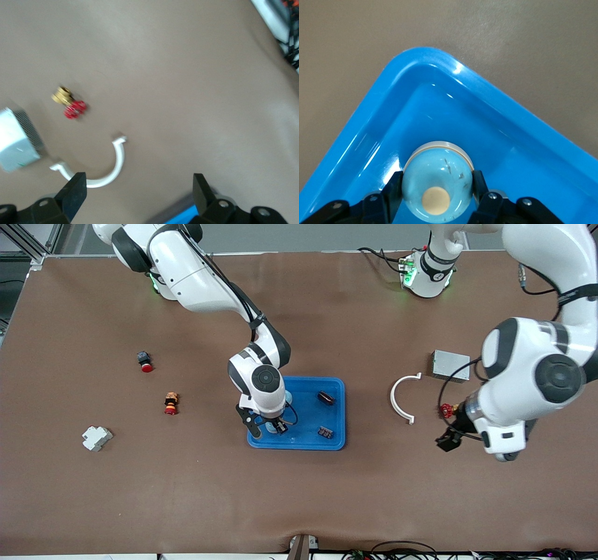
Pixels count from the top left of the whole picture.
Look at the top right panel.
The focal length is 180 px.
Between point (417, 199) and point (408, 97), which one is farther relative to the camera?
point (408, 97)

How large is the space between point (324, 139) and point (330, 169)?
0.167 ft

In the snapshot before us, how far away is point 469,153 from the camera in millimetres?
171

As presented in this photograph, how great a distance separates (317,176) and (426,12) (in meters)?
0.17

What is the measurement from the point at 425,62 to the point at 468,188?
0.10m

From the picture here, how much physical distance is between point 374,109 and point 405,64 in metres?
0.04

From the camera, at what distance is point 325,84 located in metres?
0.17

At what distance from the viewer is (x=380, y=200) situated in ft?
0.36

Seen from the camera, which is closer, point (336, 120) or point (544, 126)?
point (544, 126)

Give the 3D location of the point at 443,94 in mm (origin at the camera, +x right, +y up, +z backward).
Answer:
(-5, 17, -169)

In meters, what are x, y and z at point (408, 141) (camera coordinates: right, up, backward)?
(-0.039, -0.027, -0.172)

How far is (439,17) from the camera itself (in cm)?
17.0

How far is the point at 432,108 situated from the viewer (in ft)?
0.56

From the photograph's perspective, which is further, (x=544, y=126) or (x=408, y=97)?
(x=408, y=97)

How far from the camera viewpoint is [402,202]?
6.81 inches

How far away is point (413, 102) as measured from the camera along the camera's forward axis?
0.17 meters

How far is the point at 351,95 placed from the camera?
17.5cm

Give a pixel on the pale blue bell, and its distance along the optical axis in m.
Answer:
(439,165), 0.127 m
